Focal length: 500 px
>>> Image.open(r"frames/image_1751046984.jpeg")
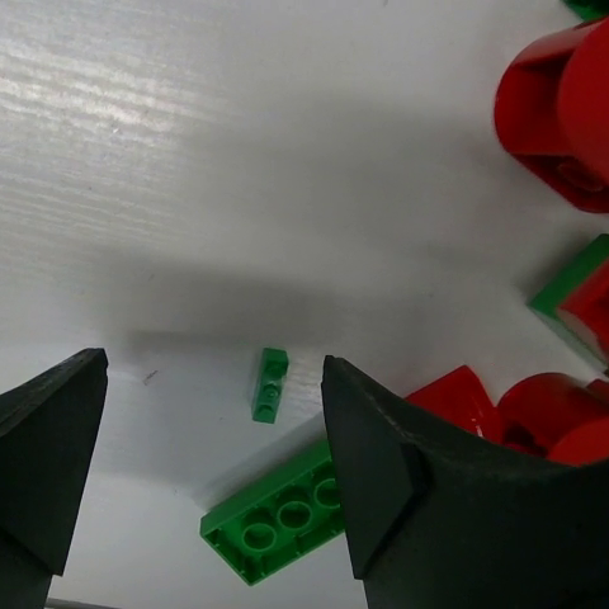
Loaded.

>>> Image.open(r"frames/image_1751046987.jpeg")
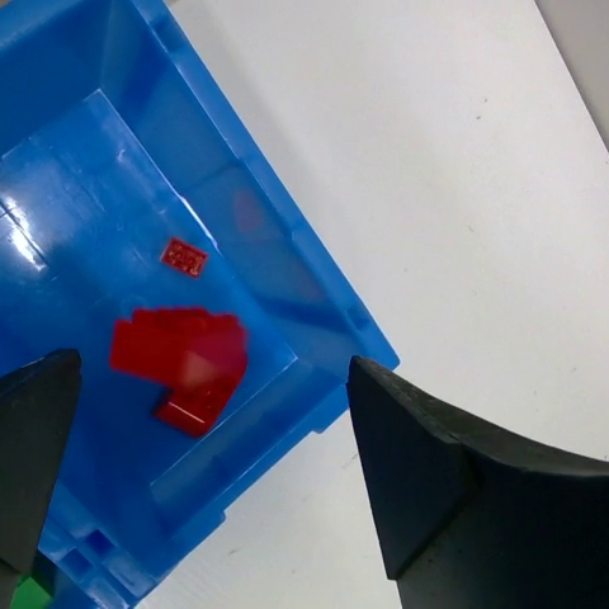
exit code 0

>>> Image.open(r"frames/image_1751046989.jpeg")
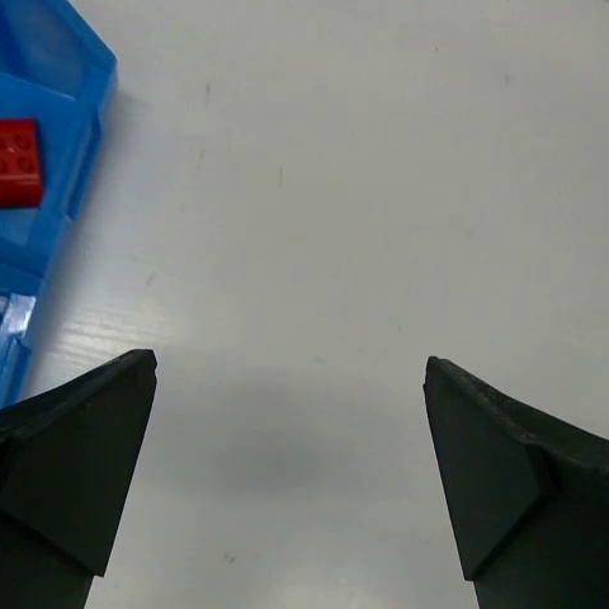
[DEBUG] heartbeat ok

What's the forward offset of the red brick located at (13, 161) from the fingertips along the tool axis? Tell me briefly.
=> Still 19.8 cm.
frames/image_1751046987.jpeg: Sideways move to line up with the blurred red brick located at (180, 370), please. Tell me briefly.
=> That's 2.2 cm to the left.
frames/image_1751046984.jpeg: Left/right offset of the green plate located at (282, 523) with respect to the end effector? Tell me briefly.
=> Probably 2.5 cm to the right.
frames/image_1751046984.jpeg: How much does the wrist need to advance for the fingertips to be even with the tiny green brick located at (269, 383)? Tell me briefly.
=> Around 0.5 cm forward.
